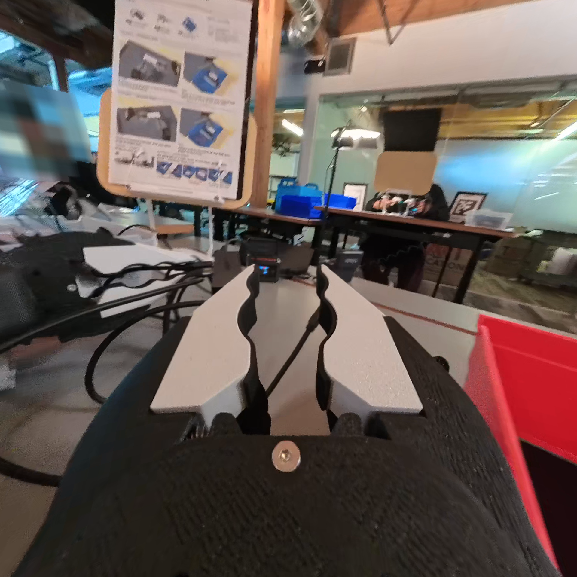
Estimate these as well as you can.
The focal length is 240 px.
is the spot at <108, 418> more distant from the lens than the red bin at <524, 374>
no
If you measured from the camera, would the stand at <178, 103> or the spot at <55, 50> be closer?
The stand at <178, 103>.
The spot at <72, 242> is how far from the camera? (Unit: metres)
The spot at <72, 242> sits about 0.202 metres away.
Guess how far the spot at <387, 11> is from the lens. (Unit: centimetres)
296.3 centimetres or so.
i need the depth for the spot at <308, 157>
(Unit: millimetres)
Its depth is about 3939 millimetres.
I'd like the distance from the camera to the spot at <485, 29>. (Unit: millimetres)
It's roughly 2649 millimetres from the lens.
